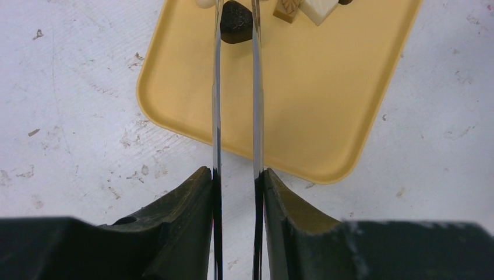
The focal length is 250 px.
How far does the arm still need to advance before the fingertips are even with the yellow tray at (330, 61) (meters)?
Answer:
0.137 meters
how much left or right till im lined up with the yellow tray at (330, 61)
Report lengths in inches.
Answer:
3.4 inches to the right
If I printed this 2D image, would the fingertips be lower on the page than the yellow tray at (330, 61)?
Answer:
yes
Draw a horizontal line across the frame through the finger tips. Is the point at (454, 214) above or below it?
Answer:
below
